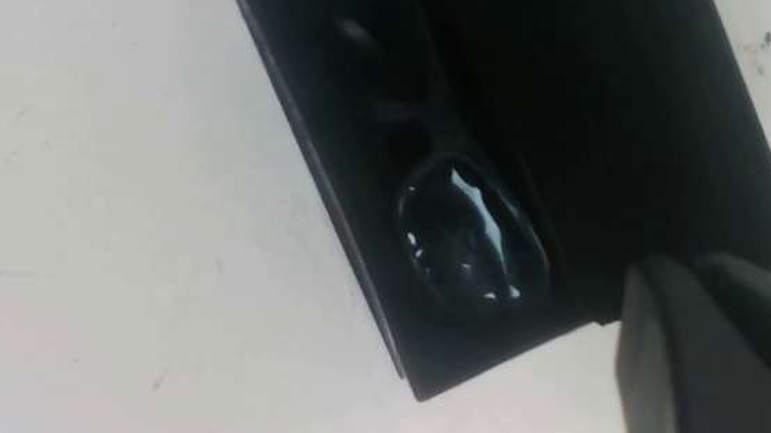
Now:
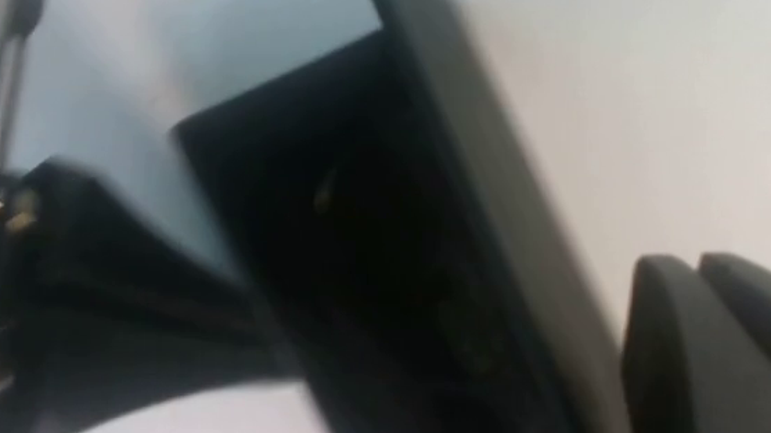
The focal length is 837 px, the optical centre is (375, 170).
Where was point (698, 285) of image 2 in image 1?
on the gripper
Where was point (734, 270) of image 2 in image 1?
on the gripper
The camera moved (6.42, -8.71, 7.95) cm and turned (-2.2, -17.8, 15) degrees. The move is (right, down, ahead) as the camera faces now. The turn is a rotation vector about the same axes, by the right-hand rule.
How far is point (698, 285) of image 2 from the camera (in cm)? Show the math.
Same point in image 1: it moves with the camera, so can't triangulate
Depth by eye ≈ 10.4 cm
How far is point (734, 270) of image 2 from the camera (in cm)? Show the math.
Same point in image 1: it moves with the camera, so can't triangulate
Depth by eye ≈ 11.0 cm
